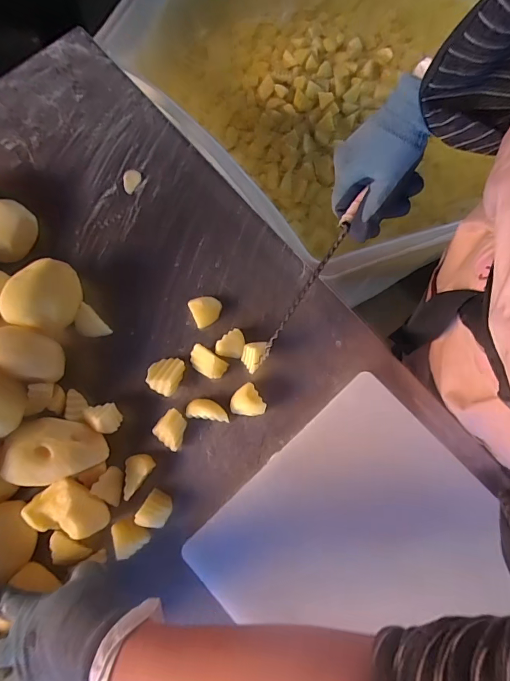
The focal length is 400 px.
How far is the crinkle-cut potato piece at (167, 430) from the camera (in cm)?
40.2
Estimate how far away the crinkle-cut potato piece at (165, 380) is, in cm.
41.3
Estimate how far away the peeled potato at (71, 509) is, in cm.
36.9
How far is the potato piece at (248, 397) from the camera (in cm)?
40.1
